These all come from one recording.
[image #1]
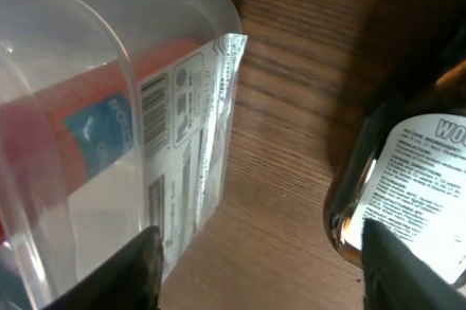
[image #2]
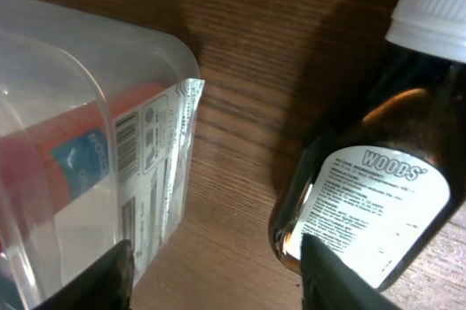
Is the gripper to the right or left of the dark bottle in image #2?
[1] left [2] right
1
